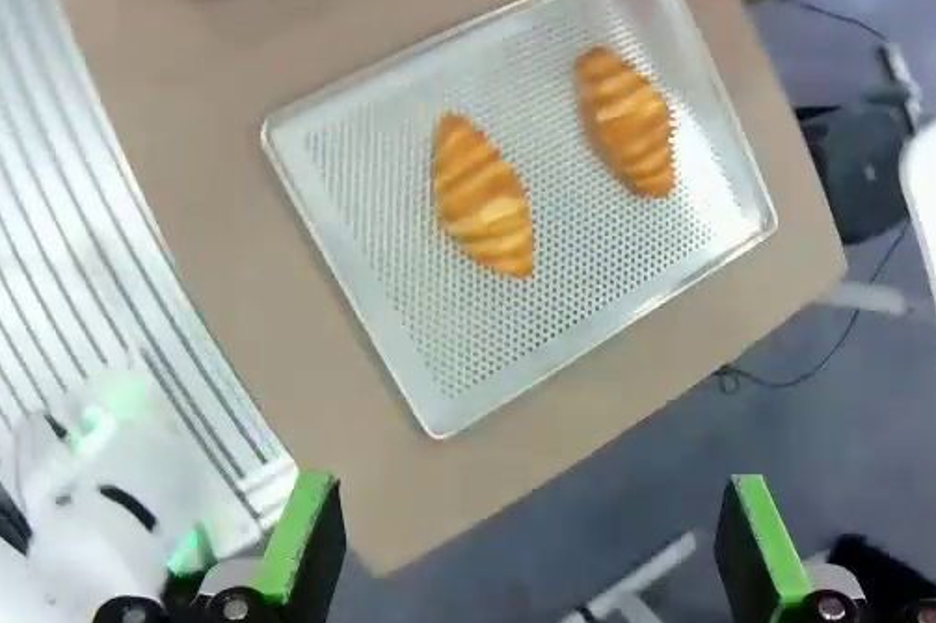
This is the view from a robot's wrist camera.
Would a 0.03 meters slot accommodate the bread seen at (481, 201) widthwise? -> no
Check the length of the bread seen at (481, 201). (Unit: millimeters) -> 129 millimeters
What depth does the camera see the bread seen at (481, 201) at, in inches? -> 20.6 inches
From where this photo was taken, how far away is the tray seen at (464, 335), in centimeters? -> 57.9 centimeters
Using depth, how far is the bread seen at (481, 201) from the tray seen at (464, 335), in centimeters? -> 12.2 centimeters
